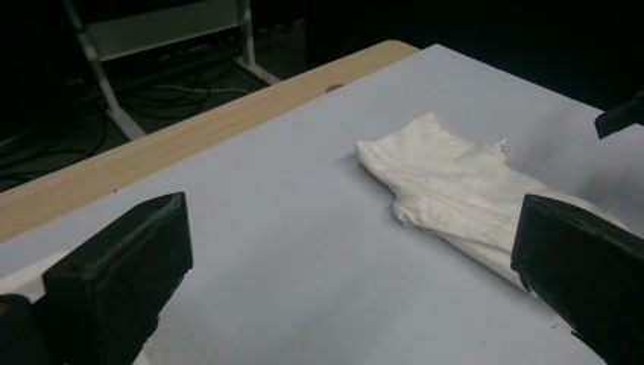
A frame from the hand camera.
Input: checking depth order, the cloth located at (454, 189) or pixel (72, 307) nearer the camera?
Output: It's pixel (72, 307).
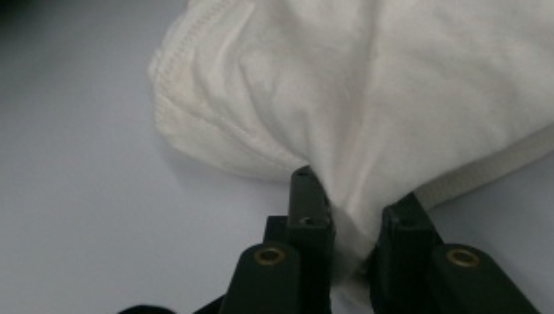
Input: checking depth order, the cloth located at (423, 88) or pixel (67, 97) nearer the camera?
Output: It's the cloth located at (423, 88).
